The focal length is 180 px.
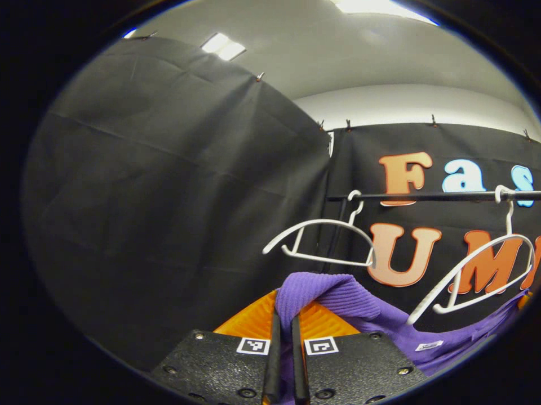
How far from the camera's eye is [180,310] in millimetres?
433

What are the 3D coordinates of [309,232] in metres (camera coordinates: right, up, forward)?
(0.182, -0.160, 0.831)

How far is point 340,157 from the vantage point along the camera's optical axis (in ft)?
3.262

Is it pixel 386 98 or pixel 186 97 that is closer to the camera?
pixel 186 97

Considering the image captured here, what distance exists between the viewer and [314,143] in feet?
3.229

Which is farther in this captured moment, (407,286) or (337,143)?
(337,143)

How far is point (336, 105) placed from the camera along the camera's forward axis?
6.362 ft

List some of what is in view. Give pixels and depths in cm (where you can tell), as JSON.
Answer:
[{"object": "bare white hanger", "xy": [473, 273]}, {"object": "purple garment", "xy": [346, 298]}, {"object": "black rail", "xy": [436, 197], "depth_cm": 21.4}]

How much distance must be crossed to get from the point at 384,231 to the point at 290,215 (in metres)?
0.436

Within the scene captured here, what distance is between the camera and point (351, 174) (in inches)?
35.70

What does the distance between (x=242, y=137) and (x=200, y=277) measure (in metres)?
0.597

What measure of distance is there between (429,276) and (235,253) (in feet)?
2.588

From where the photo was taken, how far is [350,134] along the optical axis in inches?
39.57

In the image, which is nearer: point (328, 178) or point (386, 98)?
point (328, 178)

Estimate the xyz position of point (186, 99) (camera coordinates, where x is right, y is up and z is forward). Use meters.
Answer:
(-0.313, 0.416, 0.492)

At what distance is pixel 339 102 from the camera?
192.7 centimetres

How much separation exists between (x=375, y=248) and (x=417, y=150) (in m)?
0.615

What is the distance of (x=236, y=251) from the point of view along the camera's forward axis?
617mm
